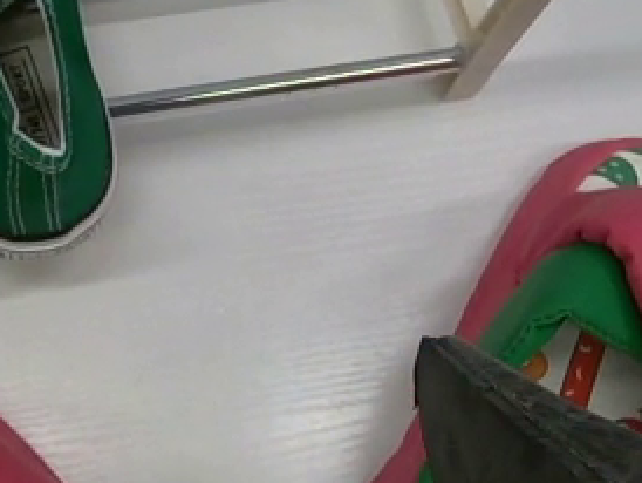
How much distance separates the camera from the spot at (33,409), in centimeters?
33.5 centimeters

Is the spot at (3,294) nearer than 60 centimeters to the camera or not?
Yes

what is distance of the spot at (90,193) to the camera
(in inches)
11.8 inches

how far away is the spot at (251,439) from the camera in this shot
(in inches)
13.8 inches

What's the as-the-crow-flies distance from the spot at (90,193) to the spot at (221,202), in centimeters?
8.5 centimeters

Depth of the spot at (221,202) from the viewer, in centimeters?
37.7 centimeters

